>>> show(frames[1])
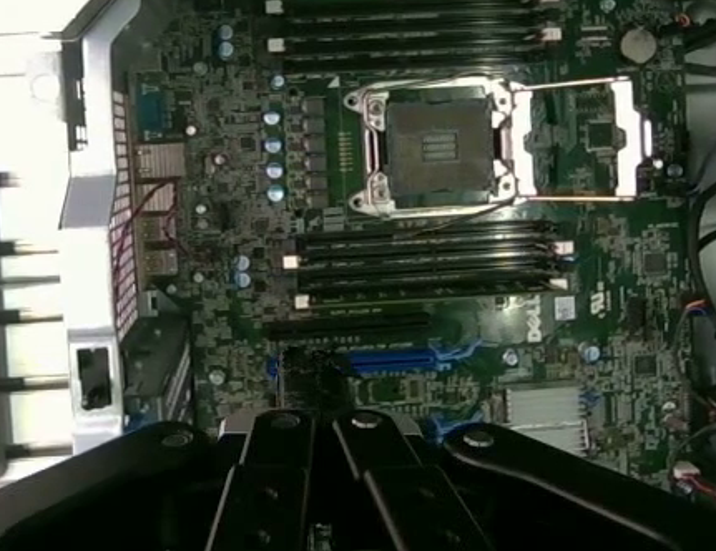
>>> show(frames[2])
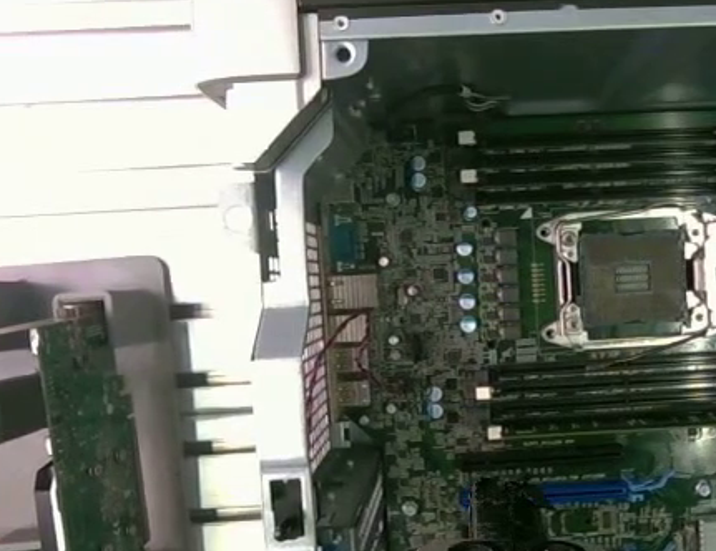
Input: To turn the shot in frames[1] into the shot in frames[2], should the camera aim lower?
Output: no
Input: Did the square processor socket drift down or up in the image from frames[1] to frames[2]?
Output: down
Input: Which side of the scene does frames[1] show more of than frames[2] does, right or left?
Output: right
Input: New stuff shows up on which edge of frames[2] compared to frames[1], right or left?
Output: left
